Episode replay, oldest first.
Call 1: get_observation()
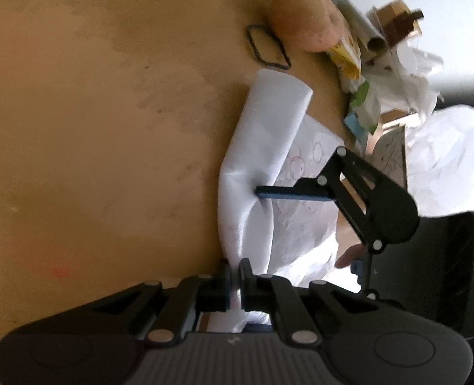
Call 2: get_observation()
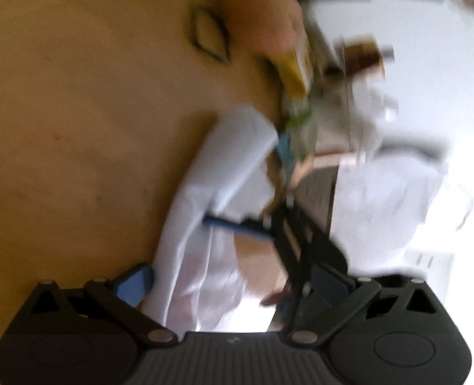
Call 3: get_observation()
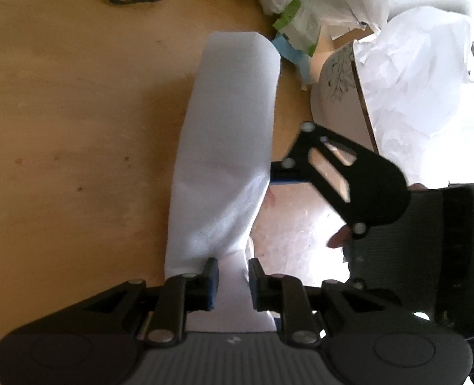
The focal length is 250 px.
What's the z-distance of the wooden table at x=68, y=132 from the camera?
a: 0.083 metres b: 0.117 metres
b
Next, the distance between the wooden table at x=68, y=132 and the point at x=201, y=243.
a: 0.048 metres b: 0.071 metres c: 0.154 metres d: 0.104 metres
d
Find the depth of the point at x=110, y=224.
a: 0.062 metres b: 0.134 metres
b
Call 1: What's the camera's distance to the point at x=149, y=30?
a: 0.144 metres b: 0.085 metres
a
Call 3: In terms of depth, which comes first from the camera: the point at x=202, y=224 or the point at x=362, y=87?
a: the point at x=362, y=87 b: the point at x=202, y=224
b
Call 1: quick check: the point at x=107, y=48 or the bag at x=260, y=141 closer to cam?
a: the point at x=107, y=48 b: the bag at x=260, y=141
a
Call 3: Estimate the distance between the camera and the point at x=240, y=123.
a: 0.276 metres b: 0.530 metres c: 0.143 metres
c
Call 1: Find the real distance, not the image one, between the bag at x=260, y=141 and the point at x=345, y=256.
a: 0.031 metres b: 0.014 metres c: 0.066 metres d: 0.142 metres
d
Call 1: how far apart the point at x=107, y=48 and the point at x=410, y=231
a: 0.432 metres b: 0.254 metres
b
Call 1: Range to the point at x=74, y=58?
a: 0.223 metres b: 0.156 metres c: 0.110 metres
c
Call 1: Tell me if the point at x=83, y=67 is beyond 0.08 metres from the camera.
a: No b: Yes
b
